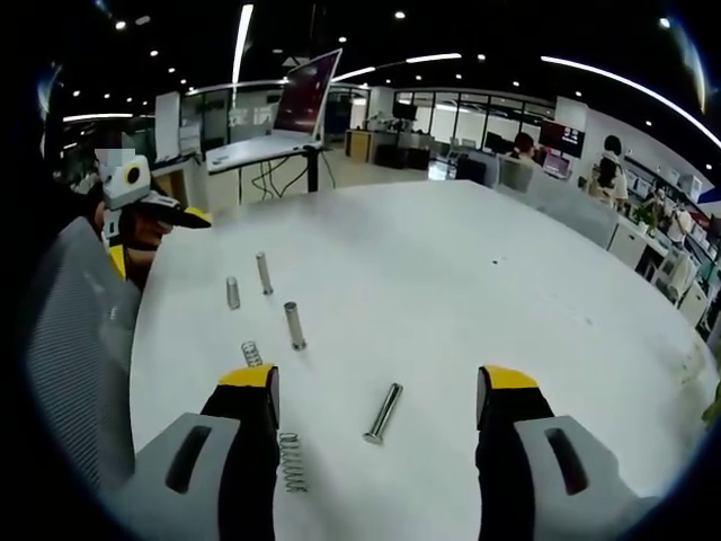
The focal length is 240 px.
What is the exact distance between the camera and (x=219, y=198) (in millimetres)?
2705

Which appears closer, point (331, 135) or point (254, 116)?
point (254, 116)

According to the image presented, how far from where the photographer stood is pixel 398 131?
4679 millimetres

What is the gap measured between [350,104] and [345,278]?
20.225ft

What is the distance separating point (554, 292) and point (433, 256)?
9.78 inches

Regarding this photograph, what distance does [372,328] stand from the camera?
26.2 centimetres

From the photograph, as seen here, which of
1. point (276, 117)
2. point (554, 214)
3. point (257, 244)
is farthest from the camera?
point (554, 214)

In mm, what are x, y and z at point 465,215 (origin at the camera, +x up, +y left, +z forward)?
(136, -261, 604)

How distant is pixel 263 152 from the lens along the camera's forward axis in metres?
0.439

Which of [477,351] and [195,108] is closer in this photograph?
[477,351]

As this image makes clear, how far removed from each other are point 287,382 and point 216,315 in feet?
0.447

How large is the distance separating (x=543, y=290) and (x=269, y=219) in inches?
22.54

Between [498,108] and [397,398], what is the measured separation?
5.721 metres

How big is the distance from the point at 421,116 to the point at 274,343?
629.3 cm

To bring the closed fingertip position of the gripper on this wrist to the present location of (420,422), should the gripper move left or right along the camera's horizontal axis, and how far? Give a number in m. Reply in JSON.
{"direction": "right", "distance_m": 0.040}

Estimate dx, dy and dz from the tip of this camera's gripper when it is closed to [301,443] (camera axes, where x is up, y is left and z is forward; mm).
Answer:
(-81, 59, 21)

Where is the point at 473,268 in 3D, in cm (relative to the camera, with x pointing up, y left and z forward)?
(-0.5, -17.8, 38.3)

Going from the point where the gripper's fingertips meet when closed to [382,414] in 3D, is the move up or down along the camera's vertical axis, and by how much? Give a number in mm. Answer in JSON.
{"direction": "down", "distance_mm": 64}

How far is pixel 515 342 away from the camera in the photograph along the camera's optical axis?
249mm

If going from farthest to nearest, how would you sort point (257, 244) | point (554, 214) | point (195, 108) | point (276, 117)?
point (195, 108)
point (554, 214)
point (276, 117)
point (257, 244)

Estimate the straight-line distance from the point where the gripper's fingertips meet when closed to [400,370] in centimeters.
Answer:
10.4

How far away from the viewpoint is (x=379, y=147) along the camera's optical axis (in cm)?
484.9

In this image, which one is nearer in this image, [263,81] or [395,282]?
[395,282]

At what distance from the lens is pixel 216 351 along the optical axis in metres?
0.208

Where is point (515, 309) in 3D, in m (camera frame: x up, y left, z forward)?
(-0.064, -0.214, 0.300)

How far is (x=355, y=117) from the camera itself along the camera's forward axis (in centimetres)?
519.0

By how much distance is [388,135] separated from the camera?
187.59 inches
